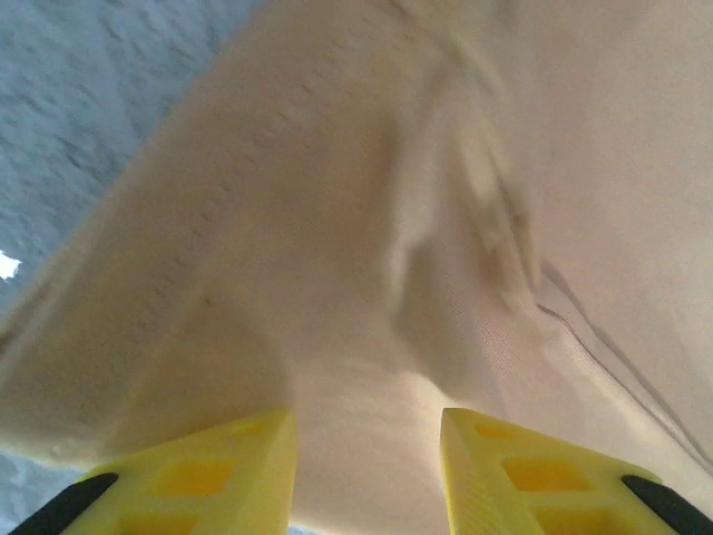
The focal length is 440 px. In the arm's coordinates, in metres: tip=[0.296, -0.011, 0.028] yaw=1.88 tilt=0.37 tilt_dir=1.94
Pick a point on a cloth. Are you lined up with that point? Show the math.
Cloth: at (293, 251)
Spot straight below the gripper: (348, 394)
Gap right in the picture: about -0.010 m
Gap up in the picture: about 0.038 m
Picture right, in the arm's axes = (cos(yaw), sin(yaw)) = (cos(1.88), sin(1.88)) = (-0.304, 0.953)
Picture up, in the arm's axes = (-sin(yaw), cos(yaw)) = (-0.953, -0.304)
Move = gap right * picture right + gap up * picture up = -0.010 * (-0.304, 0.953) + 0.038 * (-0.953, -0.304) = (-0.033, -0.021) m
Target = tip + move = (0.296, -0.011) + (-0.033, -0.021) = (0.263, -0.032) m
Distance to move = sqrt((-0.033)^2 + (-0.021)^2) = 0.039 m
Lined up (within 0.02 m)? 0.039 >= 0.02, so no
